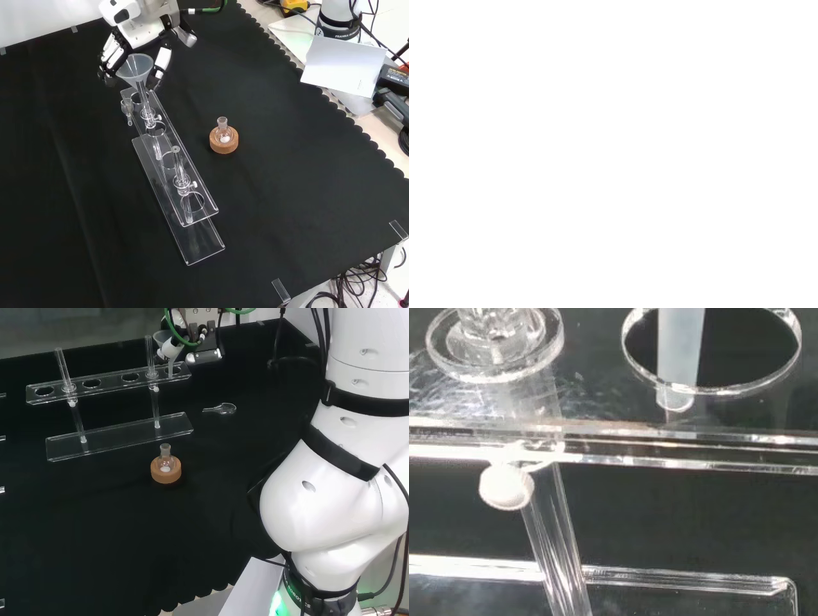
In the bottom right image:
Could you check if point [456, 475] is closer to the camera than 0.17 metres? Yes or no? no
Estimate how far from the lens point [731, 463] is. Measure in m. 0.146
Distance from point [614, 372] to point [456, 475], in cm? 25.6
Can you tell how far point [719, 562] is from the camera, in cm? 33.9
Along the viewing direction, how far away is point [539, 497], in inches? 8.4
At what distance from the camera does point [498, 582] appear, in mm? 342
